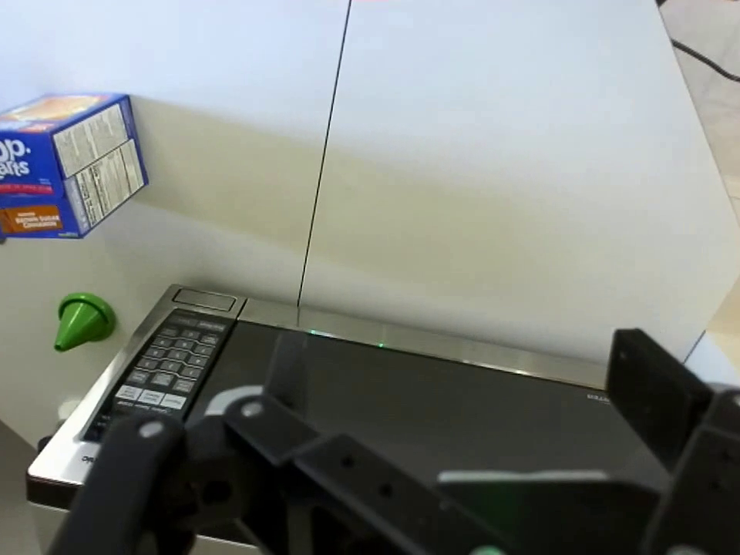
The microwave seen at 182,347 is it farther from camera than the green funnel seen at 82,320? -> no
Verify: point 529,267 has smaller depth from the camera than point 669,412. -> no
How far is point 630,25 from where the picture was taken? Reply in plain English. -> The distance between the lens and point 630,25 is 495 mm.
What's the depth of point 431,434 in this frame? Reply in plain English. -> In camera coordinates, point 431,434 has a depth of 528 mm.
distance the microwave seen at 182,347 and the green funnel seen at 82,320
Reply in plain English. -> From the microwave seen at 182,347 to the green funnel seen at 82,320 it is 223 mm.
From the camera, how far is point 543,423? Reply in plain English. -> Point 543,423 sits 567 mm from the camera.
